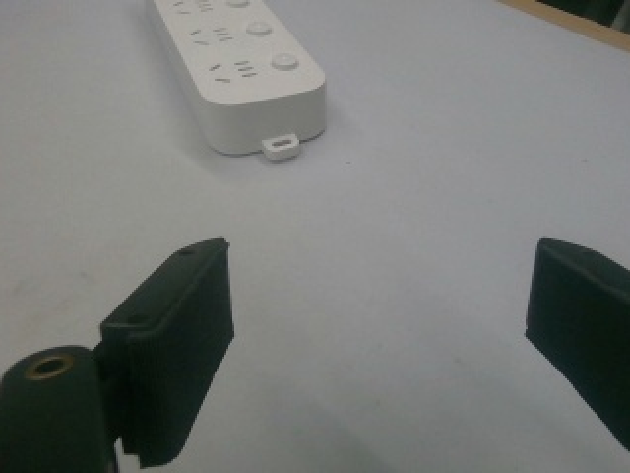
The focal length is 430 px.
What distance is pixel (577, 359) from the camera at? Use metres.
around 0.080 m
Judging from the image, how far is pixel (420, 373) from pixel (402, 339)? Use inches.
around 0.6 in
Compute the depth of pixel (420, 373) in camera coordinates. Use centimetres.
around 15.7 cm
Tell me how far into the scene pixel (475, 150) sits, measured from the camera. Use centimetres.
around 24.8 cm
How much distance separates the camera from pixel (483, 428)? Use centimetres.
around 14.5 cm
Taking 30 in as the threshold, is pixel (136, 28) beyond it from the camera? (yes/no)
no
